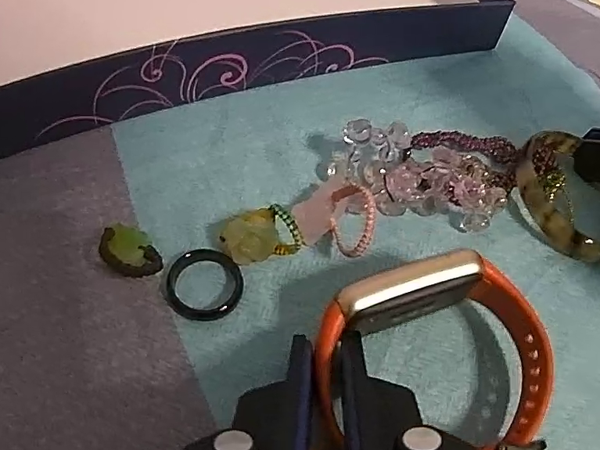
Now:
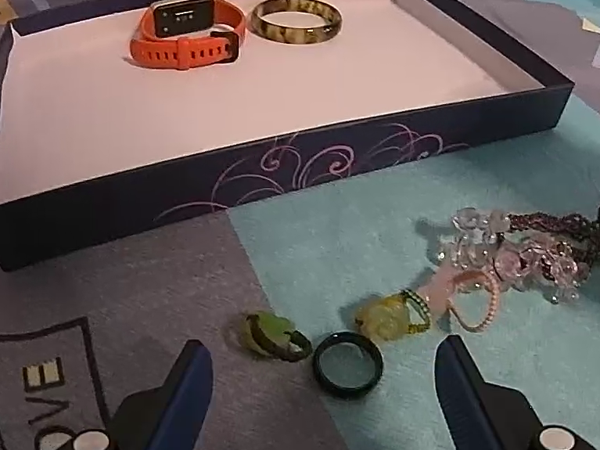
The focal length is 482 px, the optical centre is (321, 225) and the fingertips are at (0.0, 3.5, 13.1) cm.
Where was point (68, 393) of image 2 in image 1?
out of view
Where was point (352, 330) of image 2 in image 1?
[215, 248]
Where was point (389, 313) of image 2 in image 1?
[251, 229]
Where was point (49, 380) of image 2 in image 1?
out of view
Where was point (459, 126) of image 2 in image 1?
[373, 37]
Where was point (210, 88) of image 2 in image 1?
[112, 2]
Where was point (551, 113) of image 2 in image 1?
[487, 32]
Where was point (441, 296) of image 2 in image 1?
[320, 214]
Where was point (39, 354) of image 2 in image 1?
out of view
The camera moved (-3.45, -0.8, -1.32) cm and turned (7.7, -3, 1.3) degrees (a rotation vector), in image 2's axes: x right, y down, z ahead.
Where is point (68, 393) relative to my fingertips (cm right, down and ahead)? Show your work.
Same point in image 1: out of view, so can't triangulate
Estimated depth ≈ 12.9 cm
Right of the camera ≈ -7.9 cm
Down from the camera ≈ 5.2 cm
Offset = (right, down, depth) - fingertips = (-7.9, 5.2, 12.9) - (0.0, 3.5, 13.1) = (-7.9, 1.7, -0.2) cm
Is that point where the fingertips would close? no
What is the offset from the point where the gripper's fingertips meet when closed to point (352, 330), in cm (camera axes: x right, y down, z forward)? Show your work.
Same point in image 1: (215, 248)
Lens distortion: small
With the camera's turn undone = (215, 248) rotated by (-7.7, 3, -1.3) degrees = (241, 315)
Disparity in x = 241 - 352 = -111 px
Pixels from centre = 241 - 321 = -80 px
Depth = (focal length * move right - pixels from centre * move ahead) / disparity = (482 * (-3.45) - (-80) * (-1.32)) / (-111) = (-1662.9 - 105.6) / (-111) = -1768.5 / (-111) = 15.9 cm
Right of the camera = (x - centre x) * depth / focal length = (352 - 321) * 15.9 / 482 = 1.0 cm
Down from the camera = (y - centre y) * depth / focal length = (330 - 225) * 15.9 / 482 = 3.5 cm
Offset = (right, down, depth) - fingertips = (1.0, 3.5, 15.9) - (0.0, 3.5, 13.1) = (1.0, 0.0, 2.8) cm
Is that point where the fingertips would close? no
